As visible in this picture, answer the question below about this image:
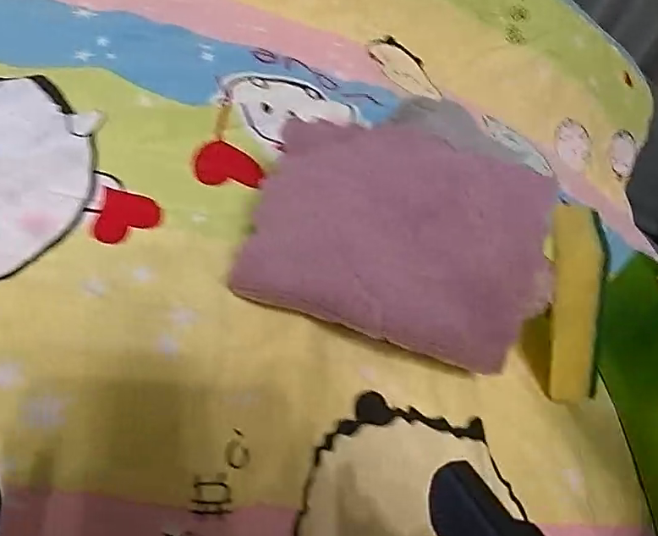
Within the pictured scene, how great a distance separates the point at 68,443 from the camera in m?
0.138

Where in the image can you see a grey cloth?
(444, 125)

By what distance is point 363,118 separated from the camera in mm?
376

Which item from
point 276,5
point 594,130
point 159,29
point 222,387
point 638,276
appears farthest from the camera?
point 594,130

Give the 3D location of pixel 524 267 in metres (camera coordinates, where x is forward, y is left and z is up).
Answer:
(0.225, -0.090, 0.002)

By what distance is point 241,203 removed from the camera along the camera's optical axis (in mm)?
254

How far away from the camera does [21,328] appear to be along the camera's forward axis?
0.155 metres

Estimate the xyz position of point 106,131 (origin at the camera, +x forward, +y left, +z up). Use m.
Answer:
(0.243, 0.111, 0.072)

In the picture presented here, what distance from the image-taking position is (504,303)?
0.224 m

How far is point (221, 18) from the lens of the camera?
0.416 m

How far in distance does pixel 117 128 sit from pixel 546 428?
0.912 feet

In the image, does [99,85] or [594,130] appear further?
[594,130]

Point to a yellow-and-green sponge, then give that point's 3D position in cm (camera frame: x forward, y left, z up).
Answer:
(575,307), at (24.4, -12.7, -1.7)

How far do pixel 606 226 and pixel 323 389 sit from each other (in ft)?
1.727

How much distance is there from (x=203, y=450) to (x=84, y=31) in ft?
0.970

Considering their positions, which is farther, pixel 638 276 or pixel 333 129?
pixel 638 276

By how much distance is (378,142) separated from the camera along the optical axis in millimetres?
231

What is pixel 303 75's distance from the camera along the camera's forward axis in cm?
39.4

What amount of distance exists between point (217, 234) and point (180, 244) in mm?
20

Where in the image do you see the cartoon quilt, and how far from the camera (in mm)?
(68, 409), 145 mm
